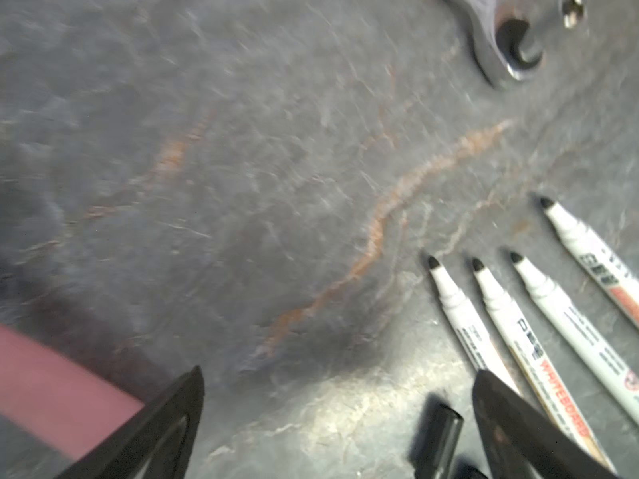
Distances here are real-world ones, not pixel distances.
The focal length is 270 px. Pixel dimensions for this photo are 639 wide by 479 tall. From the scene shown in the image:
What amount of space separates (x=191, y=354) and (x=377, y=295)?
9.9 centimetres

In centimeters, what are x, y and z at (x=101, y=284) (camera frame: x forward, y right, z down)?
(13.9, -10.9, 2.1)

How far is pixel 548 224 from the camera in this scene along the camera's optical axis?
0.476 feet

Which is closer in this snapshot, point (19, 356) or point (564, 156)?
point (19, 356)

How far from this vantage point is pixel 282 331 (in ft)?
0.459

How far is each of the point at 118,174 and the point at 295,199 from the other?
9.2 cm

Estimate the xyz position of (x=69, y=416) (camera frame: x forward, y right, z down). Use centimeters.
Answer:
(11.6, -10.2, 6.8)

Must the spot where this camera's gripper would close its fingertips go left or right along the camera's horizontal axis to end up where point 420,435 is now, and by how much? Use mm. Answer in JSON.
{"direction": "right", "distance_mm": 49}

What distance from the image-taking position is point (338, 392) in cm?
13.9

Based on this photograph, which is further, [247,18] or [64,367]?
[247,18]

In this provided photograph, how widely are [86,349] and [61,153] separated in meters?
0.094

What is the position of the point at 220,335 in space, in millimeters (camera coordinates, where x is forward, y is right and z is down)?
(139, -50, 46)

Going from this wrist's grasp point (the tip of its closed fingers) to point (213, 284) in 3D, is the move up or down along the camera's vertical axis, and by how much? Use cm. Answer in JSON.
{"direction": "up", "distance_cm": 2.7}

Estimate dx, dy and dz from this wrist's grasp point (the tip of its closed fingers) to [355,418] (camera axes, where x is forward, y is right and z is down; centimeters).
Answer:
(4.3, 1.5, 3.7)

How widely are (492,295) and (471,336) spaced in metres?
0.022

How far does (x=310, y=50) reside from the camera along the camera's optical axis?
0.147m

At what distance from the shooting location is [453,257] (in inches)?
5.64

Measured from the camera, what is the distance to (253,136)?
144mm

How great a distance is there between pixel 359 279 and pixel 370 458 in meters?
0.085

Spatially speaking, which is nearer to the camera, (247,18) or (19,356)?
(19,356)

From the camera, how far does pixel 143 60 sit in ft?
0.475

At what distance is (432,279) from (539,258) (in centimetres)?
6.2

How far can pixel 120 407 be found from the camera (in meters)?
0.122

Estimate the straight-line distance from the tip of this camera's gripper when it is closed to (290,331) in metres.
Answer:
0.048

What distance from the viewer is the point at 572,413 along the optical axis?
4.99 inches
